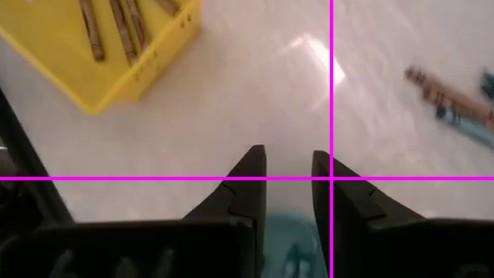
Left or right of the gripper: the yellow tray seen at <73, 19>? Left!
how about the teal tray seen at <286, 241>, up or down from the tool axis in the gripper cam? It's down.
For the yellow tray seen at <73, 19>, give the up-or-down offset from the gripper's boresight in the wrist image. Around 4.1cm up, I think.
